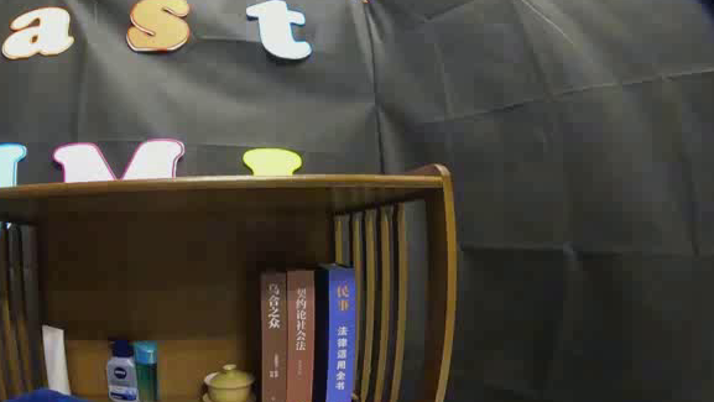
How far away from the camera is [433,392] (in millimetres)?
395

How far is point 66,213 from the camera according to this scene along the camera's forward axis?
43.0 centimetres

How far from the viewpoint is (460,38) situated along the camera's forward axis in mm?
1063

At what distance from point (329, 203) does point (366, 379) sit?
1.004 feet

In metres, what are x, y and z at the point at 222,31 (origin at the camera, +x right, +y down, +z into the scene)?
(-0.333, -0.567, 1.027)

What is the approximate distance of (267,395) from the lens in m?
0.497

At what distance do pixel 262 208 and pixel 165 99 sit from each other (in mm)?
588

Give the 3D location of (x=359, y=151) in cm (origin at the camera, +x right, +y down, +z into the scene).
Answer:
(1.3, -15.7, 114.3)

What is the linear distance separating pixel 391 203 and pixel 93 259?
0.492 metres

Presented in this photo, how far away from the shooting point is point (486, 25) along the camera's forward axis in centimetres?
99.4

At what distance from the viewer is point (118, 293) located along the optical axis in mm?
572

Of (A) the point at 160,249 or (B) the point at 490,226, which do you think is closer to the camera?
(A) the point at 160,249

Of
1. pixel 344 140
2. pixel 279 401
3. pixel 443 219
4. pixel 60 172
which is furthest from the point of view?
pixel 344 140

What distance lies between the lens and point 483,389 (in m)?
0.906

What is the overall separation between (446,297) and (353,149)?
77.9 centimetres

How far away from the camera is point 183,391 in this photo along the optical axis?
59.0 centimetres

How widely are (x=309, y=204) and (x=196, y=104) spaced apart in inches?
24.07

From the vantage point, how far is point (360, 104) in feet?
3.840

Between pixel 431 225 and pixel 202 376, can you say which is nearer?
pixel 431 225

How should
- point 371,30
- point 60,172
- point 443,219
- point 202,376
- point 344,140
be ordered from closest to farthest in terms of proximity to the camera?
point 443,219
point 202,376
point 60,172
point 344,140
point 371,30

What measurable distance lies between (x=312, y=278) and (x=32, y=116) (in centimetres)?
87.5

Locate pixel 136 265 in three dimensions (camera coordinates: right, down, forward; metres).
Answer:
(-0.363, 0.122, 0.594)

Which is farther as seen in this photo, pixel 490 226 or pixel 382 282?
pixel 490 226
